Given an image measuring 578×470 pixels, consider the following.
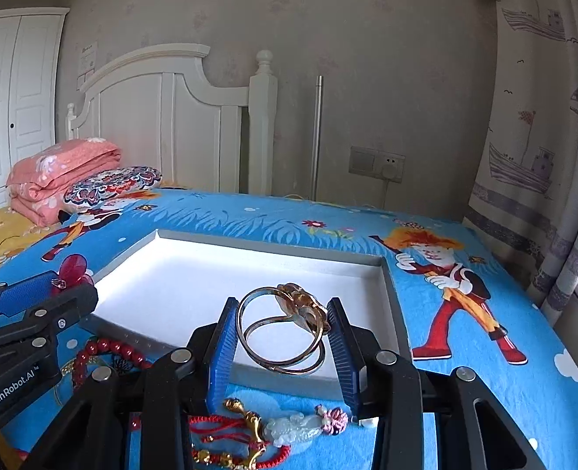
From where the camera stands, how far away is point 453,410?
51mm

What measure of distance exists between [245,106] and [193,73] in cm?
28.4

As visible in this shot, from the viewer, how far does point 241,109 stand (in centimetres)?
85.9

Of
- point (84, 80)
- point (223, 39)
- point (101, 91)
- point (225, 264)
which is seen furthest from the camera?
point (84, 80)

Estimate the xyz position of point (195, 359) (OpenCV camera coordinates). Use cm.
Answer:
(-2.8, 3.8, 7.2)

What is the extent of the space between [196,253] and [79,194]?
2.125 feet

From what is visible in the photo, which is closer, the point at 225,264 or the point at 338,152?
the point at 225,264

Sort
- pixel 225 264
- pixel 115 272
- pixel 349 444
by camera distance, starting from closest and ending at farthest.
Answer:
pixel 349 444
pixel 115 272
pixel 225 264

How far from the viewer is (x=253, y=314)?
0.787ft

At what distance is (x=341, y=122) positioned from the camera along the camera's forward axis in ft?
2.600

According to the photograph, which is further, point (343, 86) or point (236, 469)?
point (343, 86)

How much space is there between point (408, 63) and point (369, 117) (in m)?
0.226

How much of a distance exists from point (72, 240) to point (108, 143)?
961mm

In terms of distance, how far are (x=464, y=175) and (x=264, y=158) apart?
2.149ft

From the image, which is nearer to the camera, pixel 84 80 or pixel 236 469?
pixel 236 469

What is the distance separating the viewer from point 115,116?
3.507 feet

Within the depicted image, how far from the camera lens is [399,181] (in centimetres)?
79.3

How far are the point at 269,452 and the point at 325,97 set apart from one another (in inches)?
34.45

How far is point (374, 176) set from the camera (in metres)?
0.817

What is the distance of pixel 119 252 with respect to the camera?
1.071 ft

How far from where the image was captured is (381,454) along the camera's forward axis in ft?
0.129

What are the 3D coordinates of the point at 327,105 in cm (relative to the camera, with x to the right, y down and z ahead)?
(12.3, -41.1, 78.6)

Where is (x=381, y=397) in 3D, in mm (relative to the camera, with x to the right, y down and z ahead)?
(26, 44, 61)
